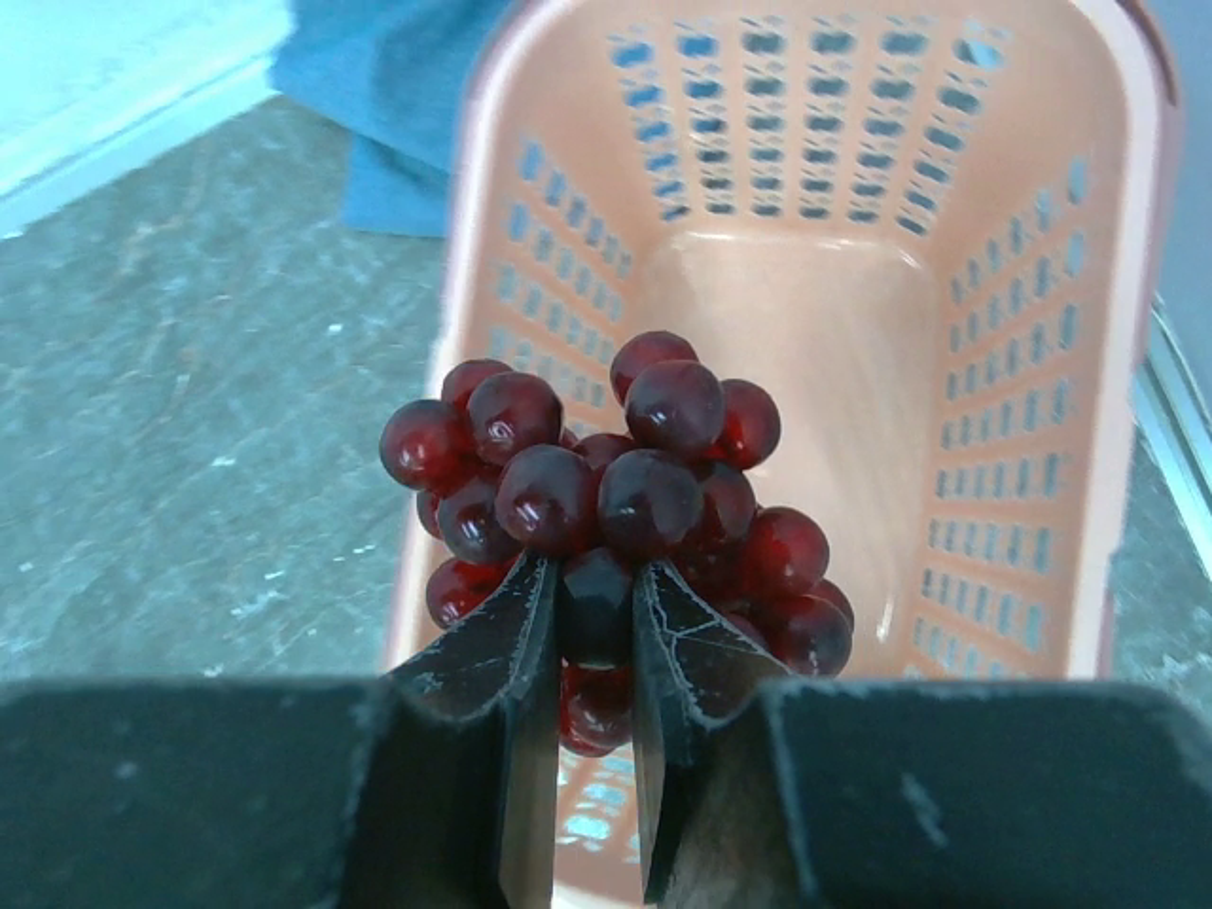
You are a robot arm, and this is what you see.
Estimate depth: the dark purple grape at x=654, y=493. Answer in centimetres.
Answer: About 12.0 centimetres.
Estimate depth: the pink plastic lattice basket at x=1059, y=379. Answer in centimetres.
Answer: About 21.5 centimetres.
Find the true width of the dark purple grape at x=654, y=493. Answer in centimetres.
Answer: About 1.8 centimetres.
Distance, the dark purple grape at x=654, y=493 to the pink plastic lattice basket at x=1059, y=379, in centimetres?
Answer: About 16.0 centimetres.
